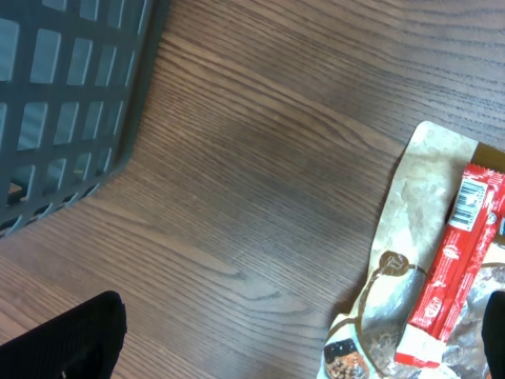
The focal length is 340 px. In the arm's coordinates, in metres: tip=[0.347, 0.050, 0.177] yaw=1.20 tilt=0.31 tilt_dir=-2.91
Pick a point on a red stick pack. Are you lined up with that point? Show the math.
Red stick pack: pixel (487, 193)
Spot straight below the gripper: (338, 188)
Gap right in the picture ≈ 0.097 m
Gap up in the picture ≈ 0.010 m
Picture right, in the arm's axes = (cos(yaw), sin(yaw)) = (cos(1.20), sin(1.20)) = (0.362, 0.932)
Picture up, in the arm's axes = (-sin(yaw), cos(yaw)) = (-0.932, 0.362)
Move = gap right · picture right + gap up · picture up = 0.097 · (0.362, 0.932) + 0.010 · (-0.932, 0.362) = (0.026, 0.094) m
Target = tip + move = (0.347, 0.050) + (0.026, 0.094) = (0.373, 0.144) m
Length of the move = √(0.026² + 0.094²) = 0.098 m
Lined up (within 0.02 m)? 0.098 ≥ 0.02, so no
